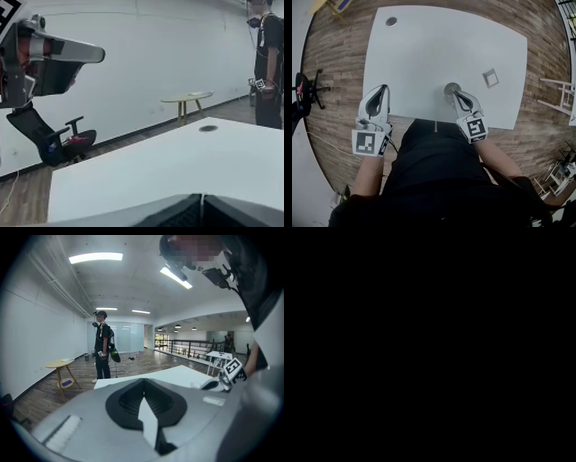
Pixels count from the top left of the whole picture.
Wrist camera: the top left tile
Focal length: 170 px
The depth of point 203,75 is 10.8ft.
The estimated distance from point 192,79 to point 203,75 is 1.0ft.
The estimated distance from point 118,51 to point 169,108 is 4.3ft.
The camera's distance to point 51,163 comes out to 5.3ft.
The distance from the camera to point 118,51 is 8.5ft.
